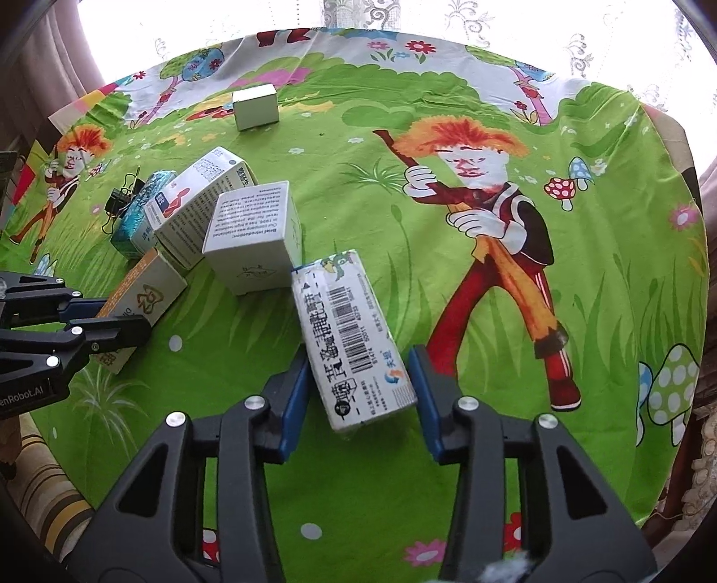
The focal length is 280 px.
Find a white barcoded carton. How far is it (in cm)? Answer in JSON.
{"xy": [357, 365], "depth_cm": 10.0}
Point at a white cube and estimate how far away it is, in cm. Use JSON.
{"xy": [255, 104], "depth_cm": 21.3}
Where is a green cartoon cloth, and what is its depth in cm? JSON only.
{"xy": [524, 225], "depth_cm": 16.8}
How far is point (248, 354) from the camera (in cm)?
12.7
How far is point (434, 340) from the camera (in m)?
0.13
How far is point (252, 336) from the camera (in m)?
0.13
